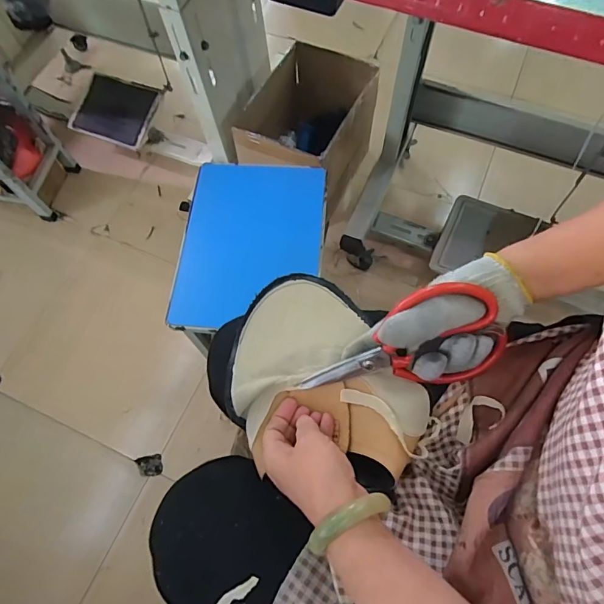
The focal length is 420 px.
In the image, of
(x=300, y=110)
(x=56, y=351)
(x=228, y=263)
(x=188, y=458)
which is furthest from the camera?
(x=300, y=110)

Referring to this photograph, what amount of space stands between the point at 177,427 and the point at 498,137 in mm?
1072

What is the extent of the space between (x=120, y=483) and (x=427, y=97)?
117.9 centimetres

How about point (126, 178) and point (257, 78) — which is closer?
point (257, 78)

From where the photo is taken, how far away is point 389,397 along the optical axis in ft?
1.252

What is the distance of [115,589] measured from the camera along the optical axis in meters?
0.887

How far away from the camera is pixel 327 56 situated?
3.679 ft

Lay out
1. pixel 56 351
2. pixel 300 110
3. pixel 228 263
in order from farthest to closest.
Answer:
pixel 300 110 > pixel 56 351 > pixel 228 263

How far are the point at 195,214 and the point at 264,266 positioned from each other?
150mm

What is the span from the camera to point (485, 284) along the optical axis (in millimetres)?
346

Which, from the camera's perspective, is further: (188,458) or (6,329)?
(6,329)

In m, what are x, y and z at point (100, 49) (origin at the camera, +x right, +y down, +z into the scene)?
(-0.742, -0.928, 1.547)

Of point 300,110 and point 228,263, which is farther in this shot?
point 300,110

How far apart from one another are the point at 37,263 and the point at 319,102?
0.931 meters

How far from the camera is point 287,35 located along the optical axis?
1.439 m

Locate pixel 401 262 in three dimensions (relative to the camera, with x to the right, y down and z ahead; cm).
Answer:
(27.7, -11.1, 116.9)

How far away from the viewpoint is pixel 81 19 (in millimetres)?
1267

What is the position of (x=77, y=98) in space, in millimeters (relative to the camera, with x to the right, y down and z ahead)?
(-769, -694, 1438)

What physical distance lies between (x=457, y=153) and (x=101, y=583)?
4.689 feet

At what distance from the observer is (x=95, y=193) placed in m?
1.308

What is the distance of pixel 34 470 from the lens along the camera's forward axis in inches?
38.65

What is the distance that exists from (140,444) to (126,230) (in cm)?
61.4

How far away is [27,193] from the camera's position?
1158 millimetres
